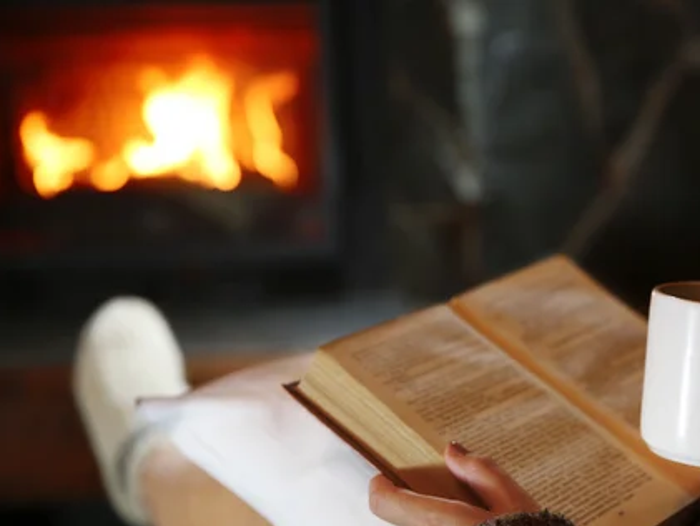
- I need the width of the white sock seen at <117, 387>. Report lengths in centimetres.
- 9.6 centimeters
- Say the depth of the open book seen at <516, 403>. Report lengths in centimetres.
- 79.7 centimeters
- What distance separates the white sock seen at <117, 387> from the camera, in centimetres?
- 123.0 centimeters
